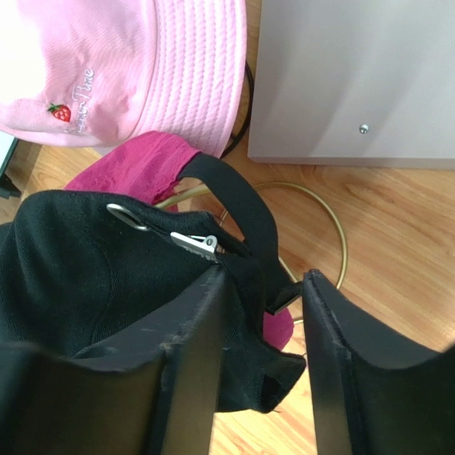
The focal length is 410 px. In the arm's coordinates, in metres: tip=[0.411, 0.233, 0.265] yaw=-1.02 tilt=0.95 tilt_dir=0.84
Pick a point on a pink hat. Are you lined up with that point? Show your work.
Pink hat: at (130, 70)
Where the gripper would land, going straight down: (366, 246)
Offset right in the image ≈ -0.121 m
Offset up in the image ≈ 0.120 m
Image right, in the arm's axes = (cos(yaw), sin(yaw)) = (cos(-1.02), sin(-1.02)) = (0.523, -0.852)
Image up, in the arm's axes = (-sin(yaw), cos(yaw)) = (0.852, 0.523)
Move = offset right · image right + offset up · image up = -0.121 · (0.523, -0.852) + 0.120 · (0.852, 0.523) = (0.039, 0.166) m
Target = tip + move = (0.411, 0.233) + (0.039, 0.166) = (0.450, 0.399) m
Distance to move = √(0.039² + 0.166²) = 0.171 m
Lined up (within 0.02 m)? 0.171 ≥ 0.02, so no
